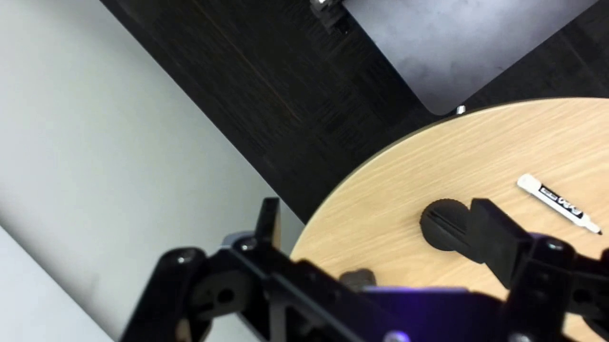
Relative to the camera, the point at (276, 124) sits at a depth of 124 centimetres.
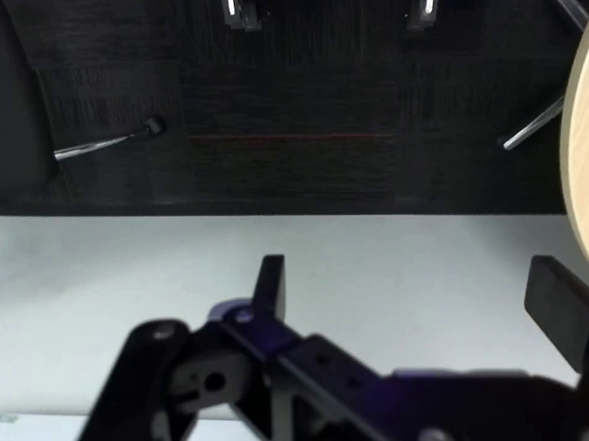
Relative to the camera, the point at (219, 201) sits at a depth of 143 centimetres.
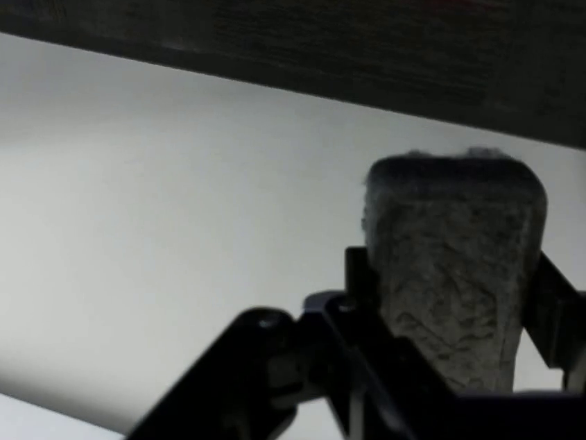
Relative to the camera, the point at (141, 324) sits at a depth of 56 centimetres.
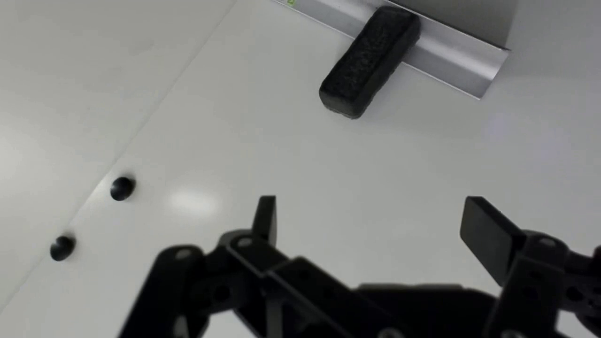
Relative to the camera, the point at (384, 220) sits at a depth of 35 centimetres.
